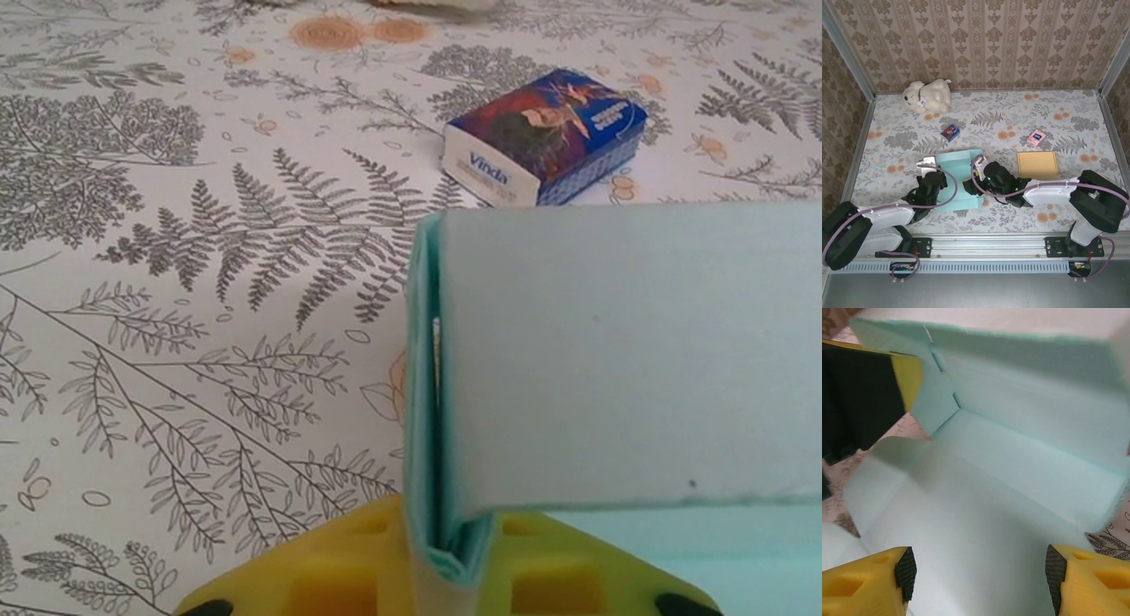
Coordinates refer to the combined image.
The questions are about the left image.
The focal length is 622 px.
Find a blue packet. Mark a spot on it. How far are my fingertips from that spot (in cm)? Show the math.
Where the fingertips would meet: pixel (443, 528), depth ≈ 9.4 cm
Blue packet: pixel (546, 135), depth ≈ 24.5 cm
Forward = object depth - fingertip depth = 24.5 - 9.4 = 15.1 cm
Right of the fingertips ≈ 4.4 cm
Down from the fingertips ≈ -10.1 cm
Straight-line distance = sqrt(forward^2 + right^2 + down^2) = sqrt(15.1^2 + 4.4^2 + (-10.1)^2) = 18.7 cm
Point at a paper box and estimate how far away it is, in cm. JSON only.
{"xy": [681, 381], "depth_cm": 5.6}
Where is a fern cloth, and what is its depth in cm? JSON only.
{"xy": [110, 319], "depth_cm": 20.8}
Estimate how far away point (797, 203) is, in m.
0.07
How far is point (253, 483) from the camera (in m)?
0.17
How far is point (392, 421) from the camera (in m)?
0.19
